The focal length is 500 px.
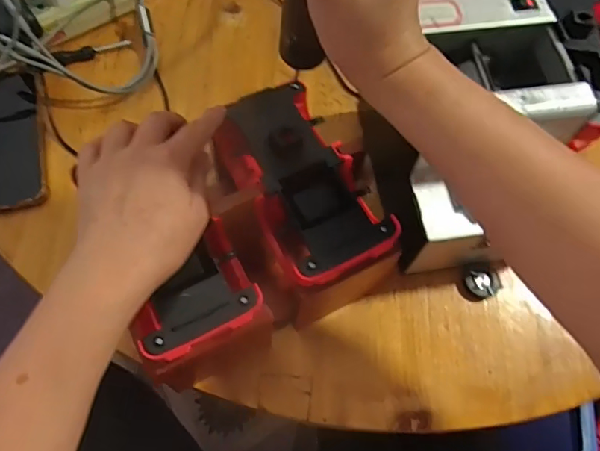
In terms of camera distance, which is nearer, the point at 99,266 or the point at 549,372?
the point at 99,266

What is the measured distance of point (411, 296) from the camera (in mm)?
434

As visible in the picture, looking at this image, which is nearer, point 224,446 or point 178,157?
point 178,157

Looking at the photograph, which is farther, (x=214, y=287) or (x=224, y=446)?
(x=224, y=446)

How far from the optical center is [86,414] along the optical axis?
280 mm

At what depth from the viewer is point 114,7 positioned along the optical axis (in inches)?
20.77

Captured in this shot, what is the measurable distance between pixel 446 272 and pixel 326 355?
0.129 metres

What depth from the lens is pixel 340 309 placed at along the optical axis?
425 millimetres

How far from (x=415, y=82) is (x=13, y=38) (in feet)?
1.230

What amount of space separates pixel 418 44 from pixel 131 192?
17.9 centimetres

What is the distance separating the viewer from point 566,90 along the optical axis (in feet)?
1.149

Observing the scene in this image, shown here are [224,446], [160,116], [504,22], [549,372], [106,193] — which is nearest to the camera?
[106,193]

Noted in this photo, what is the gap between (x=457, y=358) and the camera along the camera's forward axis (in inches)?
16.40

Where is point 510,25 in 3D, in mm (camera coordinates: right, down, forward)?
(160, -151, 379)

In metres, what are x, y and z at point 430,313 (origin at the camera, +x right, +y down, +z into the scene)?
(0.112, 0.076, 0.429)

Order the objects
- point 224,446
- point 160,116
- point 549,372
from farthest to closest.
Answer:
point 224,446 → point 549,372 → point 160,116

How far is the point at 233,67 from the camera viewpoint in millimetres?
528

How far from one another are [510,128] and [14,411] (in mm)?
289

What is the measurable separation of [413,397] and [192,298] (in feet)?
0.670

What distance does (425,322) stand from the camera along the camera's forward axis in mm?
425

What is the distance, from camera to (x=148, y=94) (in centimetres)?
50.6

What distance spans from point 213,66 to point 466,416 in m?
0.410

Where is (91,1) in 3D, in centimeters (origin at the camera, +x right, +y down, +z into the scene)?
(-21.3, -22.9, 51.1)
